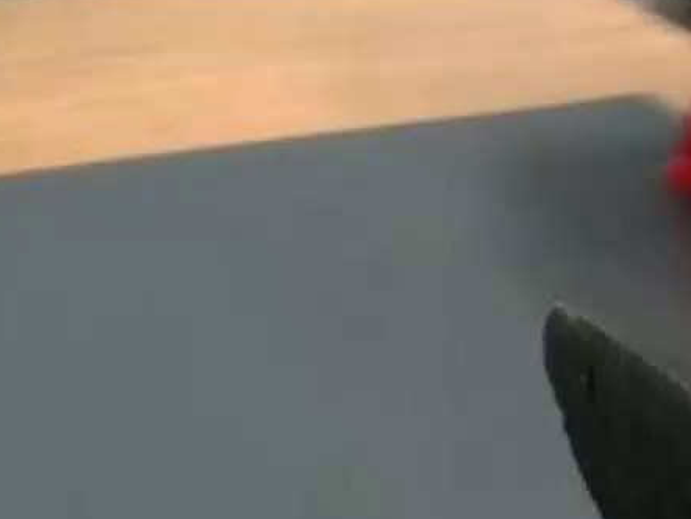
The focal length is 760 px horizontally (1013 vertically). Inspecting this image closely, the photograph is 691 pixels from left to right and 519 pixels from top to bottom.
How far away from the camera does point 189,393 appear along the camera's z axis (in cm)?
32.7

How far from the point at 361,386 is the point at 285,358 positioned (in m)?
0.04

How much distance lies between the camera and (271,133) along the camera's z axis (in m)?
0.52

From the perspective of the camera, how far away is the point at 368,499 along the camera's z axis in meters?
0.31

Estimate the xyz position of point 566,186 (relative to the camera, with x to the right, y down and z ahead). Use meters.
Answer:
(0.142, -0.035, 0.544)

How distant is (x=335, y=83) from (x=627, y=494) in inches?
20.10

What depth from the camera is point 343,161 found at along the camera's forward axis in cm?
50.7

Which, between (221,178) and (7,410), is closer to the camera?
(7,410)

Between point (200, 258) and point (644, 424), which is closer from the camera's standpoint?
point (644, 424)

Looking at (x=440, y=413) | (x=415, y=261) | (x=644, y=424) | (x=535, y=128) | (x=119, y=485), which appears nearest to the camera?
(x=644, y=424)

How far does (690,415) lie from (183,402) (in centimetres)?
24.7

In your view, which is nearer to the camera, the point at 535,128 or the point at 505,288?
the point at 505,288

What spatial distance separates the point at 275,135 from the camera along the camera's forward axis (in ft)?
1.71

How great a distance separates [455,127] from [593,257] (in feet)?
0.45

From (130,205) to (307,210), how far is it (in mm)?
104

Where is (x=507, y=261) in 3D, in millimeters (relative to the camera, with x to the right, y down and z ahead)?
(89, 2, 460)

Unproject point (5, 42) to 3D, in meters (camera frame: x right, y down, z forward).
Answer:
(-0.257, -0.126, 0.547)

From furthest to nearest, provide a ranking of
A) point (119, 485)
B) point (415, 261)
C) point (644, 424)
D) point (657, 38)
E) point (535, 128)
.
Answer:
1. point (657, 38)
2. point (535, 128)
3. point (415, 261)
4. point (119, 485)
5. point (644, 424)

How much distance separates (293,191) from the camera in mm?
468

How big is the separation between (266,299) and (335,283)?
41 millimetres

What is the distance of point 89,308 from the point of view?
350 millimetres

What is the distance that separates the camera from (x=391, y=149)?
0.54m

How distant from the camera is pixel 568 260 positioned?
477mm
